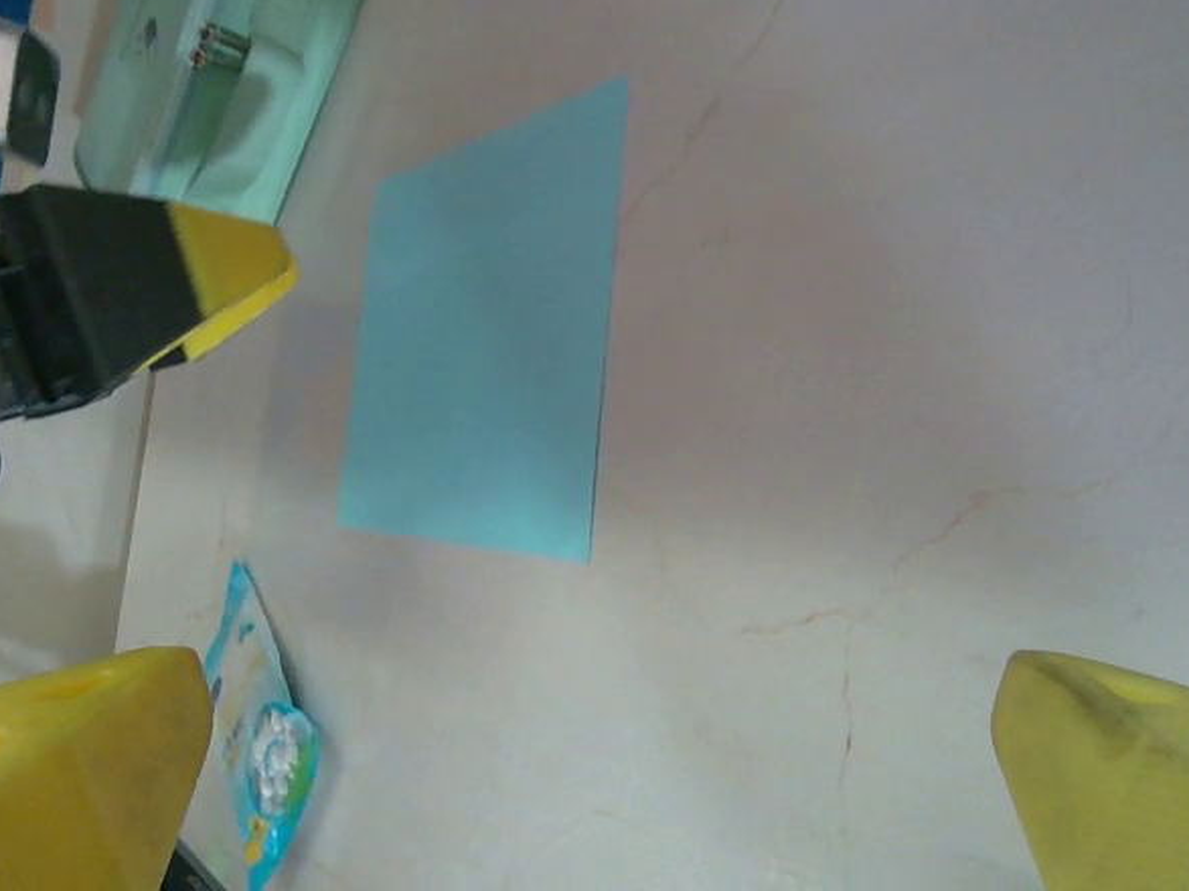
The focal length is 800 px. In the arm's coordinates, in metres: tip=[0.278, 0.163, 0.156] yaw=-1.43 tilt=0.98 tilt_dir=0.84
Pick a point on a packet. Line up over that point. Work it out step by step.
Packet: at (268, 740)
Where the gripper would land: (1006, 637)
Gap right in the image ~ -0.364 m
Gap up in the image ~ -0.070 m
Image right, in the arm's axes = (cos(yaw), sin(yaw)) = (cos(-1.43), sin(-1.43)) = (0.140, -0.990)
Image up, in the arm's axes = (-sin(yaw), cos(yaw)) = (0.990, 0.140)
Move = gap right * image right + gap up * image up = -0.364 * (0.140, -0.990) + (-0.070) * (0.990, 0.140) = (-0.120, 0.351) m
New position = tip + move = (0.278, 0.163) + (-0.120, 0.351) = (0.158, 0.514) m
Distance to move = sqrt((-0.120)**2 + 0.351**2) = 0.371 m
Already lined up (within 0.02 m)? 0.371 >= 0.02, so no
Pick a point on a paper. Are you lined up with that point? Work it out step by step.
Paper: at (489, 272)
Where the gripper would land: (1006, 637)
Gap right in the image ~ -0.207 m
Gap up in the image ~ 0.154 m
Image right, in the arm's axes = (cos(yaw), sin(yaw)) = (cos(-1.43), sin(-1.43)) = (0.140, -0.990)
Image up, in the arm's axes = (-sin(yaw), cos(yaw)) = (0.990, 0.140)
Move = gap right * image right + gap up * image up = -0.207 * (0.140, -0.990) + 0.154 * (0.990, 0.140) = (0.123, 0.226) m
New position = tip + move = (0.278, 0.163) + (0.123, 0.226) = (0.401, 0.389) m
Distance to move = sqrt(0.123**2 + 0.226**2) = 0.257 m
Lined up (within 0.02 m)? 0.257 >= 0.02, so no
